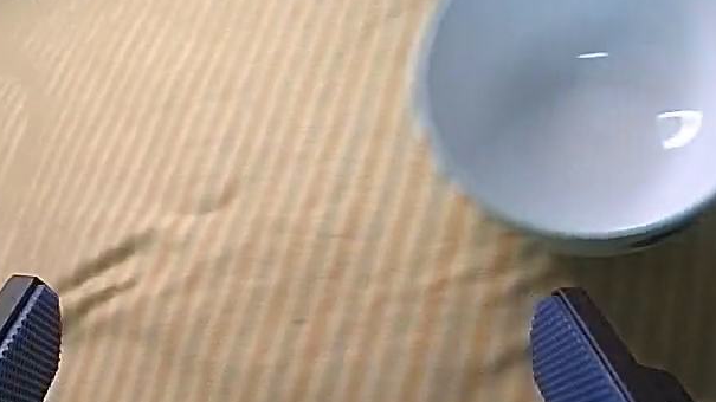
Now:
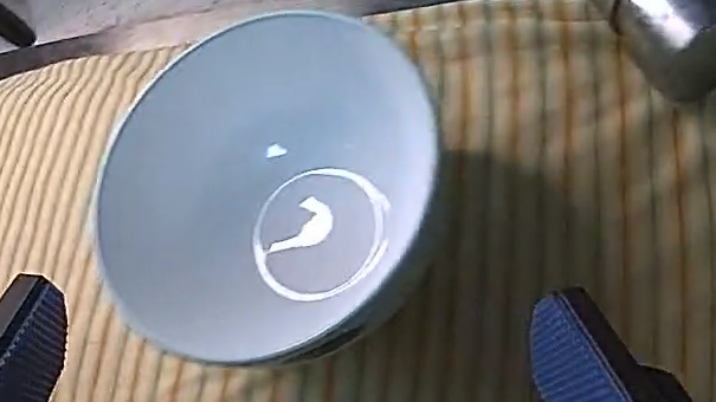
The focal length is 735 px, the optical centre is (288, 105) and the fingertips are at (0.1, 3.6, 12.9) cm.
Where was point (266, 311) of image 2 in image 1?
[572, 202]
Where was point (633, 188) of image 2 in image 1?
out of view
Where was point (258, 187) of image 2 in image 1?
[564, 88]
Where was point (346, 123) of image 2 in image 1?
[664, 39]
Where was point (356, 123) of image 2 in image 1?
[676, 40]
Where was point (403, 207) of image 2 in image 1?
out of view
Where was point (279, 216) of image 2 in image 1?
[584, 118]
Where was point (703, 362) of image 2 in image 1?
out of view
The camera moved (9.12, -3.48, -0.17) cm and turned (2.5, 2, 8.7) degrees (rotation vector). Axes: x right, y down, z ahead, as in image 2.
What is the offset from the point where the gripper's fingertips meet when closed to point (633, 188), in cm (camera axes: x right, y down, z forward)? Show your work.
Match in image 1: out of view, so can't triangulate
Depth ≈ 21.0 cm
Right of the camera ≈ 10.8 cm
Down from the camera ≈ 2.6 cm
From the fingertips = (right, down, depth) − fingertips = (10.8, 2.6, 21.0) − (0.1, 3.6, 12.9) = (10.7, -1.0, 8.1) cm
Would closing now pinch that exact spot? no
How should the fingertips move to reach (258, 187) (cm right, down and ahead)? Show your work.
Match in image 1: (564, 88)
Lens distortion: small
Without the rotation = (564, 88) rotated by (-2.5, -2, -8.7) degrees = (532, 81)
Parallax in x = 532 − 258 = 274 px
Pixels from centre = 532 − 288 = 244 px
Depth = (focal length × move right − pixels from centre × move ahead) ÷ parallax = (735 × 9.12 − 244 × (-0.17)) ÷ 274 = (6703.2 − (-41.48)) ÷ 274 = 6744.68 ÷ 274 = 24.6 cm
Right of the camera = (x − centre x) × depth ÷ focal length = (258 − 288) × 24.6 ÷ 735 = -1.0 cm
Down from the camera = (y − centre y) × depth ÷ focal length = (187 − 105) × 24.6 ÷ 735 = 2.7 cm
From the fingertips = (right, down, depth) − fingertips = (-1.0, 2.7, 24.6) − (0.1, 3.6, 12.9) = (-1.1, -0.9, 11.7) cm
Would closing now pinch that exact spot? no
